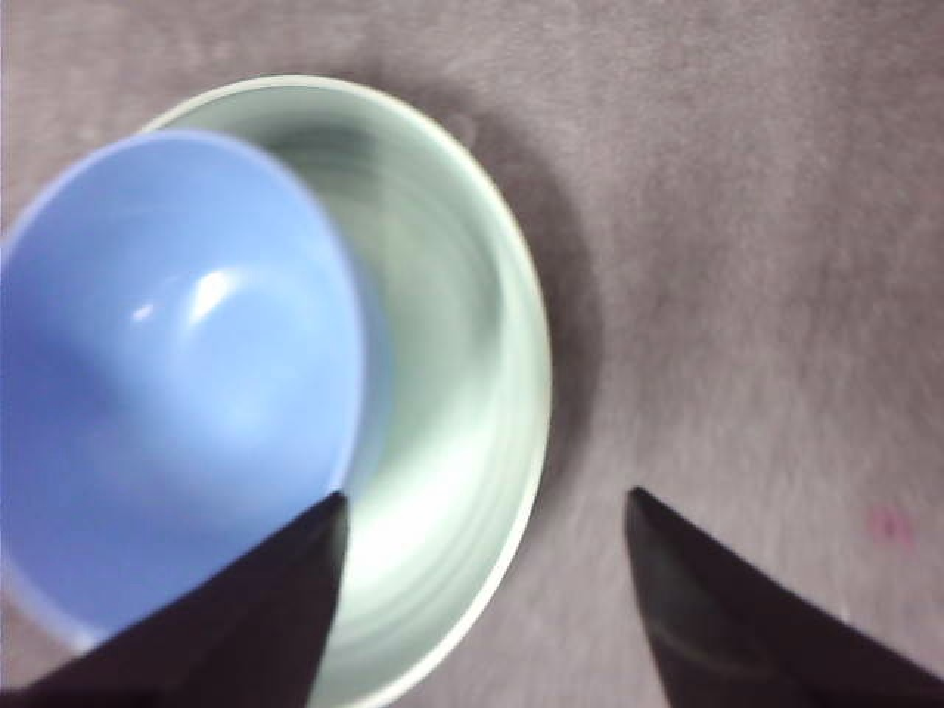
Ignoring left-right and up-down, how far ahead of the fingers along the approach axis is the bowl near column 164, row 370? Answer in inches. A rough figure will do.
5 inches.

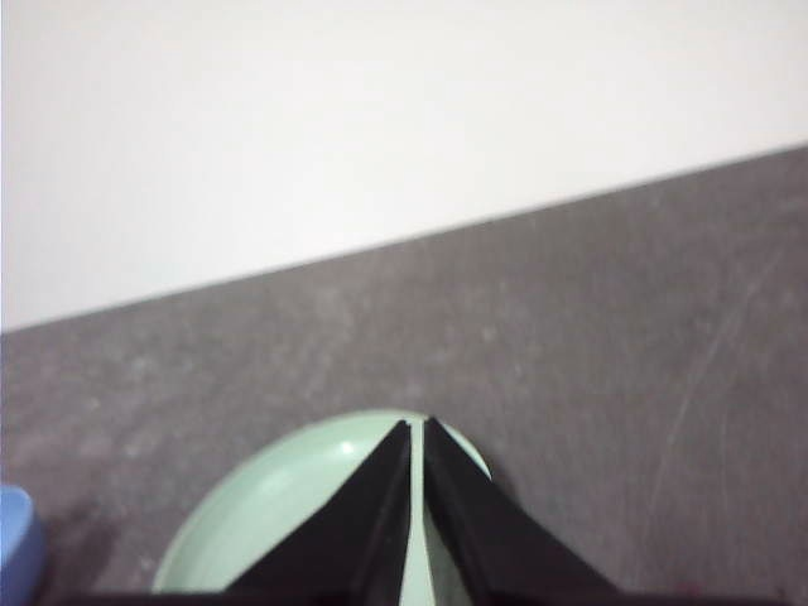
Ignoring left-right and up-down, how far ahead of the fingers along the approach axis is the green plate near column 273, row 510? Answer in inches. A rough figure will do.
8 inches.

